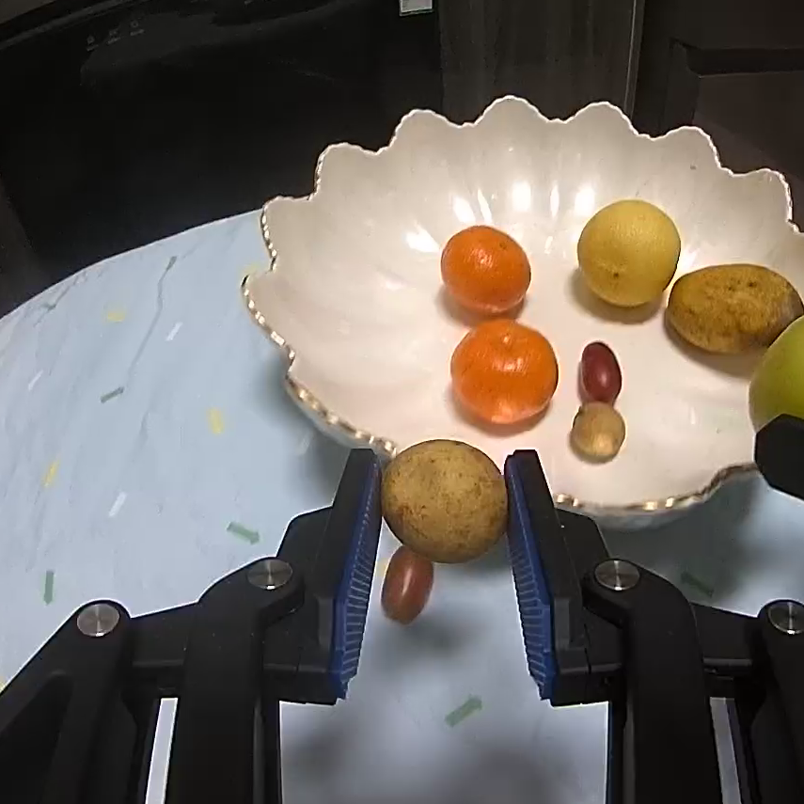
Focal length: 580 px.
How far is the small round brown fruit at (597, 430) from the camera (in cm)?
24.0
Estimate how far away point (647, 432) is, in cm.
24.4
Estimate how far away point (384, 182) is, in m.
0.33
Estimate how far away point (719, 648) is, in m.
0.07
